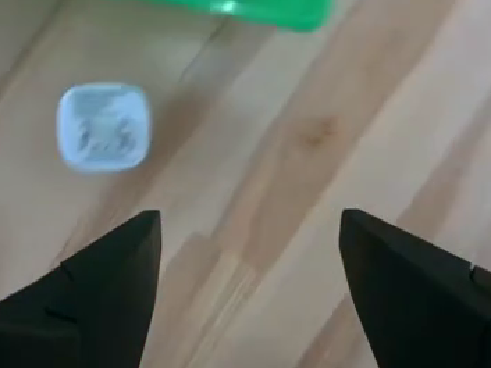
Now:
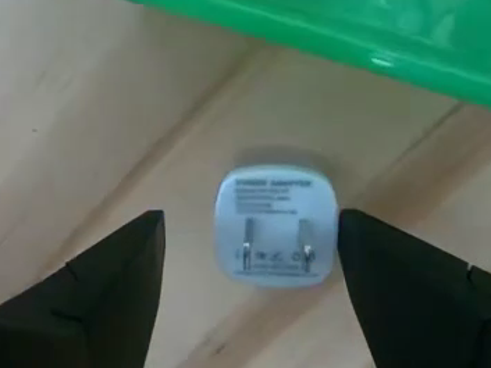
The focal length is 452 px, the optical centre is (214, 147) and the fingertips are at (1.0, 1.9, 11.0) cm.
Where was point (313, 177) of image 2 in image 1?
[126, 89]
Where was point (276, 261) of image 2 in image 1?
[108, 150]
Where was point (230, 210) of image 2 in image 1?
[70, 118]
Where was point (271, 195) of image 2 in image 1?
[99, 104]
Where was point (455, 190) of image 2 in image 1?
[226, 91]
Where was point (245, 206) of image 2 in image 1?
[81, 113]
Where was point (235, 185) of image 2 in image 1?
[73, 98]
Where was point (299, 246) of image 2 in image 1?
[123, 137]
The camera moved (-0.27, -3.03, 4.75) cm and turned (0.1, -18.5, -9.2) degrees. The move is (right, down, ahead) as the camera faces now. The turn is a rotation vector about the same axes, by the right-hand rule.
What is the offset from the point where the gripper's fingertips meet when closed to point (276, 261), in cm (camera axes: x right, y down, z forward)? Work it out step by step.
Same point in image 1: (108, 150)
Lens distortion: small
Corrected for the turn = (108, 150) rotated by (-0.1, 18.5, 9.2) degrees = (256, 146)
Parallax in y = 146 - 261 = -115 px
Pixels from centre = 146 - 147 = -1 px
Depth = (focal length * move down - pixels from centre * move ahead) / parallax = (452 * (-3.03) - (-1) * 4.75) / (-115) = (-1369.56 - (-4.75)) / (-115) = -1364.81 / (-115) = 11.9 cm
Right of the camera = (x - centre x) * depth / focal length = (276 - 214) * 11.9 / 452 = 1.6 cm
Down from the camera = (y - centre y) * depth / focal length = (261 - 147) * 11.9 / 452 = 3.0 cm
Offset = (right, down, depth) - fingertips = (1.6, 3.0, 11.9) - (1.0, 1.9, 11.0) = (0.6, 1.1, 0.9) cm
Is that point where the fingertips would close? maybe
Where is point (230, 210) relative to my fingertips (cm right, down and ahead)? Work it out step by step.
Same point in image 1: (70, 118)
Lens distortion: small
Corrected for the turn = (70, 118) rotated by (-0.1, 18.5, 9.2) degrees = (226, 110)
Parallax in y = 110 - 210 = -100 px
Pixels from centre = 110 - 147 = -37 px
Depth = (focal length * move down - pixels from centre * move ahead) / parallax = (452 * (-3.03) - (-37) * 4.75) / (-100) = (-1369.56 - (-175.75)) / (-100) = -1193.81 / (-100) = 11.9 cm
Right of the camera = (x - centre x) * depth / focal length = (230 - 214) * 11.9 / 452 = 0.4 cm
Down from the camera = (y - centre y) * depth / focal length = (210 - 147) * 11.9 / 452 = 1.7 cm
Offset = (right, down, depth) - fingertips = (0.4, 1.7, 11.9) - (1.0, 1.9, 11.0) = (-0.6, -0.2, 0.9) cm
Is that point where the fingertips would close? maybe
